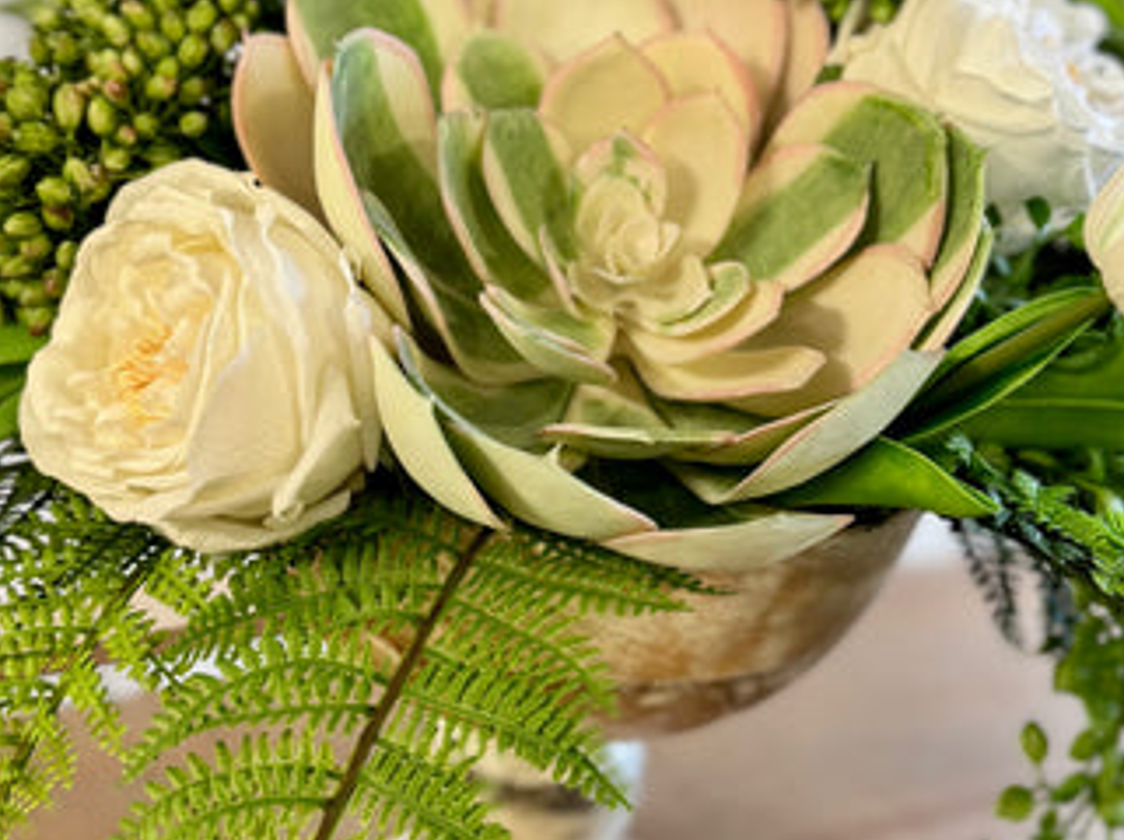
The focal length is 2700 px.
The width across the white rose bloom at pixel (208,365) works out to 91 mm.
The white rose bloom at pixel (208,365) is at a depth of 611 mm.
